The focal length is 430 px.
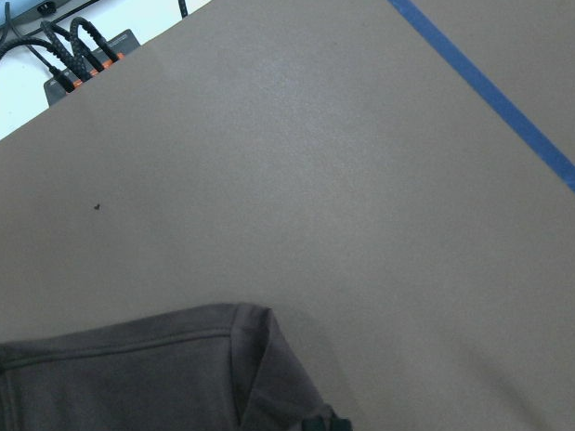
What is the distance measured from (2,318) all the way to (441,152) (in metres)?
0.255

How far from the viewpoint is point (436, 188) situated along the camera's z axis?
22.5 cm

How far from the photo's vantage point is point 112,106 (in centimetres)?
26.7

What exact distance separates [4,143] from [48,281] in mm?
98

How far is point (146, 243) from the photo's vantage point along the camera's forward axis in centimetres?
23.8

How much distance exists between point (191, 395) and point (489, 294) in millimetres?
152

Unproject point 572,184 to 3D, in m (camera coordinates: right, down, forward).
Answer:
(0.144, -0.016, 0.216)

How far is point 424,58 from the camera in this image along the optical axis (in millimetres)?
248

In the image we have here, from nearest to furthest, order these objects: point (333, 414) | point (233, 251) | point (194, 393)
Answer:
point (333, 414), point (194, 393), point (233, 251)

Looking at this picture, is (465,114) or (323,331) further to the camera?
(465,114)

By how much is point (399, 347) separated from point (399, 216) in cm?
6.5

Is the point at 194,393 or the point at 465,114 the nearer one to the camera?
the point at 194,393

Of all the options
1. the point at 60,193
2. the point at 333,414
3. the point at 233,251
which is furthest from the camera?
the point at 60,193

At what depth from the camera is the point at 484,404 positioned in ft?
0.636

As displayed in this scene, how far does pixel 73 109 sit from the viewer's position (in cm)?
27.0

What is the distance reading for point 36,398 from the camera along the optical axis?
0.220 meters

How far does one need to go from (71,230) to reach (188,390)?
0.113 metres

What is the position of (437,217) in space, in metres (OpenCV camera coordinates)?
(0.077, 0.001, 0.220)

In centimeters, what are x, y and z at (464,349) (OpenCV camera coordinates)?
(8.3, 6.3, 20.1)

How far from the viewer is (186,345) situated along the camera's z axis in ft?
0.711

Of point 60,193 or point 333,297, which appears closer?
point 333,297

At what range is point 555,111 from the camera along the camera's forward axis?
22.8 cm

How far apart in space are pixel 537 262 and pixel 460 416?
0.082 metres
